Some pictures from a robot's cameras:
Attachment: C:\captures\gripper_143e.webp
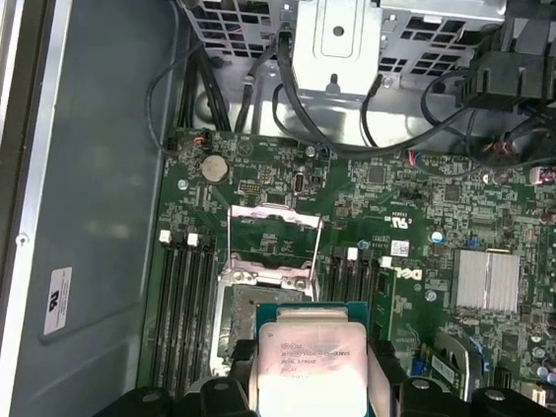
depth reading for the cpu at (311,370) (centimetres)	15.4
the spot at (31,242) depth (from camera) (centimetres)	15.2
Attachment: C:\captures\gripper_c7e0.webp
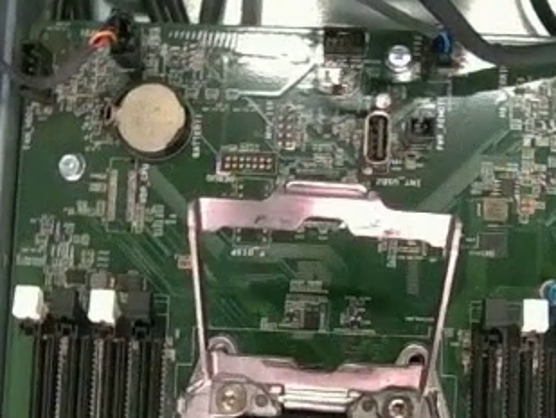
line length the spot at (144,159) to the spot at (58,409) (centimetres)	7.5
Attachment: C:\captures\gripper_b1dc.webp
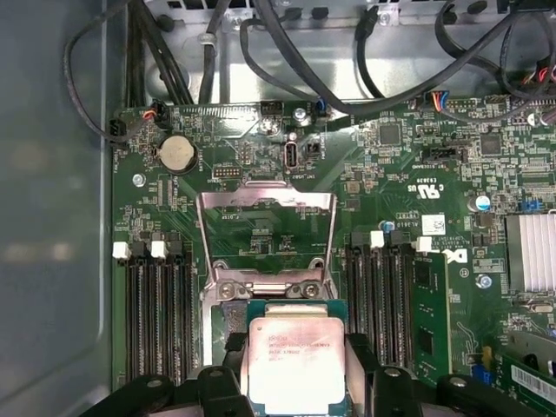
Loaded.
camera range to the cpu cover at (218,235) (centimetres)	19.7
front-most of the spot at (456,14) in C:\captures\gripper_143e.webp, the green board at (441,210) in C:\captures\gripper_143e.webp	spot at (456,14) in C:\captures\gripper_143e.webp
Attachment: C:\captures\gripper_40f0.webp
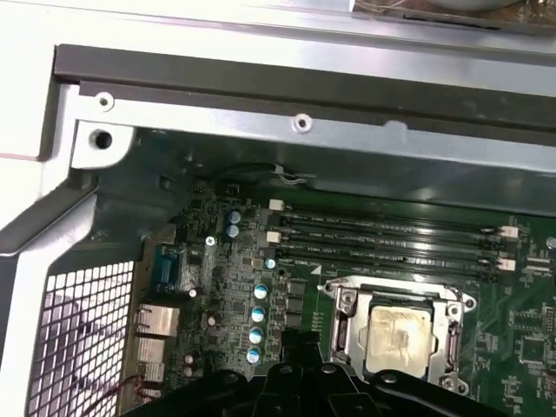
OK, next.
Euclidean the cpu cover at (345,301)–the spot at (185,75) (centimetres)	17.7
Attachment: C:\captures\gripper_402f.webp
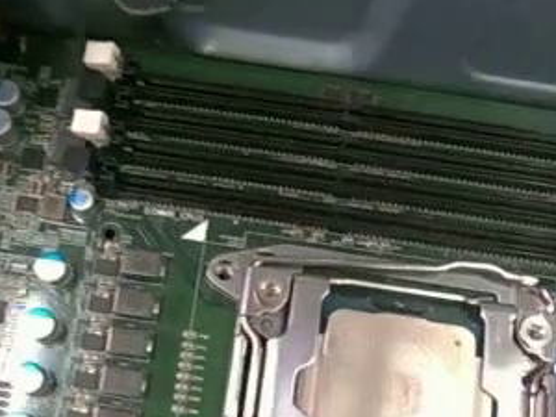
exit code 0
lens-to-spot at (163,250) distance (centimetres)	19.6
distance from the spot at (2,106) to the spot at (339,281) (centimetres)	10.2
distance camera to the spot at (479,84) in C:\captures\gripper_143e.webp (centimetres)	21.9
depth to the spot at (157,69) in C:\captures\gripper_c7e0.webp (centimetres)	21.6
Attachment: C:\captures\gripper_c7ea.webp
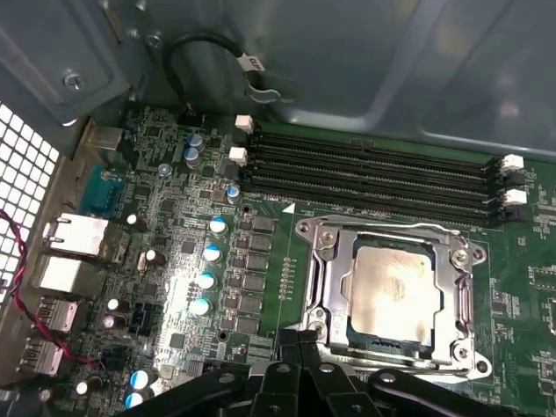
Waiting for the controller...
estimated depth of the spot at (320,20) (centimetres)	14.5
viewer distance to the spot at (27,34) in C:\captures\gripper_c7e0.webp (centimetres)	21.9
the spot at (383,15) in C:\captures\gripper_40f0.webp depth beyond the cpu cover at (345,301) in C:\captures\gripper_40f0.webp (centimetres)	4.0
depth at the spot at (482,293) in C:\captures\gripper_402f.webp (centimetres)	19.9
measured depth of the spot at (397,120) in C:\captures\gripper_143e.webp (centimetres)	30.9
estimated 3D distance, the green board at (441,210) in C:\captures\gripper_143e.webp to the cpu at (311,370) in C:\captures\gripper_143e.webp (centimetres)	18.6
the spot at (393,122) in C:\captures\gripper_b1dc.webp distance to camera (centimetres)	20.0
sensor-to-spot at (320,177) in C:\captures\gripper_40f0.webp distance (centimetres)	19.4
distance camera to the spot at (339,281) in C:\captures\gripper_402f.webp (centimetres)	19.4
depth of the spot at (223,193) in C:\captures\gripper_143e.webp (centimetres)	30.0
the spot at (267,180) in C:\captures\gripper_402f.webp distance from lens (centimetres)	20.4
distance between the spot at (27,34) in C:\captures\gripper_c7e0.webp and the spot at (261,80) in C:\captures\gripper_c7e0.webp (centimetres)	7.1
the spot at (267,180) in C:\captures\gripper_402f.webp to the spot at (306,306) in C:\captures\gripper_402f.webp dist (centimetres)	3.7
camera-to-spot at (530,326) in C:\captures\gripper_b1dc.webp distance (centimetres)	19.0
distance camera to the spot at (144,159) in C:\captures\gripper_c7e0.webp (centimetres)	21.3
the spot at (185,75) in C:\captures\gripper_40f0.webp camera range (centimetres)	8.5
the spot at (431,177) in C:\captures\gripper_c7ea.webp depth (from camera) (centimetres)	19.8
